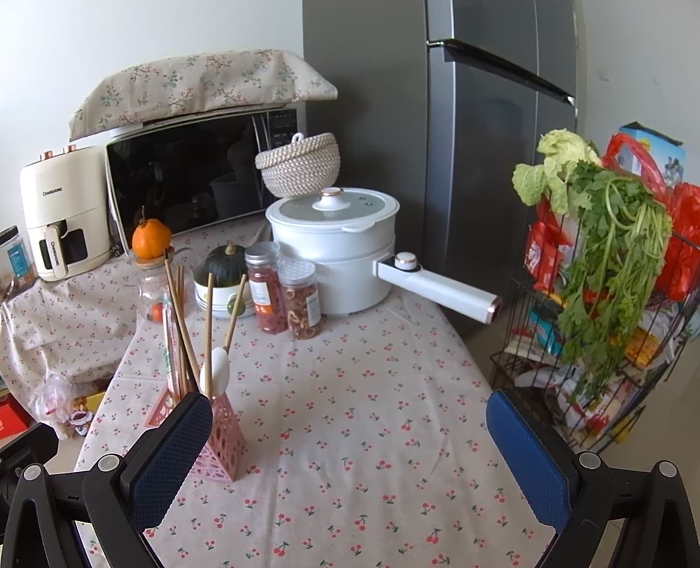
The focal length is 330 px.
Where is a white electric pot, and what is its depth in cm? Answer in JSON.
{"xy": [341, 229], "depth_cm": 47.6}
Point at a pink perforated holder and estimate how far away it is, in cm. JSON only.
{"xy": [217, 460], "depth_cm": 28.2}
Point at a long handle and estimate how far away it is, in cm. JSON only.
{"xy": [477, 304], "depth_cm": 43.0}
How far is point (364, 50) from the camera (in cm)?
66.4
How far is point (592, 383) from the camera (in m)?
0.31
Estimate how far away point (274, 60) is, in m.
0.57
